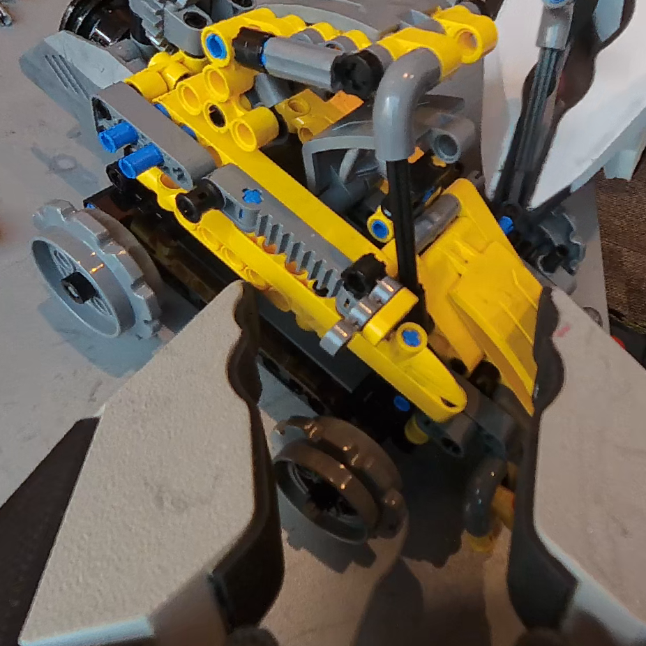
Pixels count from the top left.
The image puts the spot at (232, 567) at a depth of 7 centimetres.
In the depth comparison of the spot at (533, 506) and the spot at (289, 143), the closer one is the spot at (533, 506).
The spot at (569, 547) lies at a distance from the spot at (289, 143) of about 11 centimetres.
The depth at the spot at (403, 67) is 10 centimetres.
From where the picture was taken, the spot at (549, 589) is about 7 centimetres away.
In the real scene, the spot at (403, 67) and the spot at (549, 589) are separated by 9 centimetres, point to point.
In camera coordinates, the spot at (569, 547) has a depth of 7 centimetres.
From the lens, the spot at (614, 442) is about 8 centimetres away.
